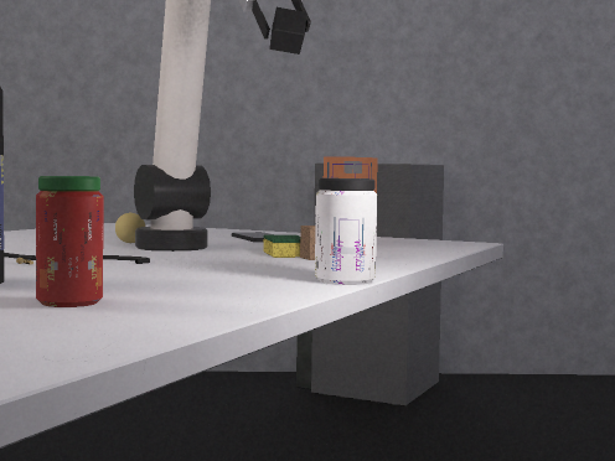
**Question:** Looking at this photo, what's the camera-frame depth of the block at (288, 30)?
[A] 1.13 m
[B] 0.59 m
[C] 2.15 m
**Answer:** A

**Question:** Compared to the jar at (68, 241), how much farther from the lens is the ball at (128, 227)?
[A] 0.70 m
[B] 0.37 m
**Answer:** A

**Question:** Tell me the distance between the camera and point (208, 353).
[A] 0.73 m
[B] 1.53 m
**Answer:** A

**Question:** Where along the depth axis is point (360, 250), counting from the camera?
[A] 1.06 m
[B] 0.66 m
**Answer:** A

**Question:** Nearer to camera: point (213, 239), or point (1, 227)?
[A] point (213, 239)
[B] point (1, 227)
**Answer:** B

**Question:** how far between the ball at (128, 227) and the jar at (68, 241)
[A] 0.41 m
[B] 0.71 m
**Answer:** B

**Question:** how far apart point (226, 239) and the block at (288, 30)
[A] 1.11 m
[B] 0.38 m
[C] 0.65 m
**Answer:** C

